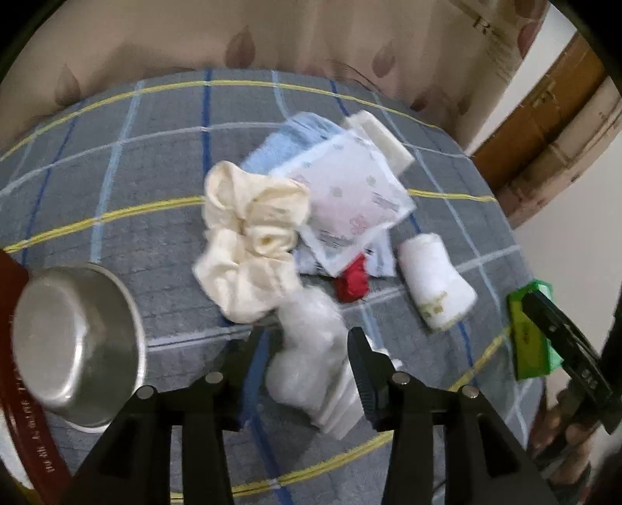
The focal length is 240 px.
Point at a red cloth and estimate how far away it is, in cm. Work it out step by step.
Location: (352, 282)
Endpoints: (344, 270), (367, 293)
Apparent span = sqrt((367 - 344)^2 + (293 - 270)^2) = 33 px
True span ≈ 2.4 cm
Depth = focal length * true span / apparent span = 240 * 2.4 / 33 = 17.5 cm
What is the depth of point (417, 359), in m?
0.174
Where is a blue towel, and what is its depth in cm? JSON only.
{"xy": [288, 144], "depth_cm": 16.8}
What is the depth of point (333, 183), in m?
0.155
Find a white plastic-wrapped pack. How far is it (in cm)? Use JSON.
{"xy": [311, 369], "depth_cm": 12.0}
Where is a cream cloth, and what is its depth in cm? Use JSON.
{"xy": [249, 249], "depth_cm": 13.6}
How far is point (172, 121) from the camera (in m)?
0.204
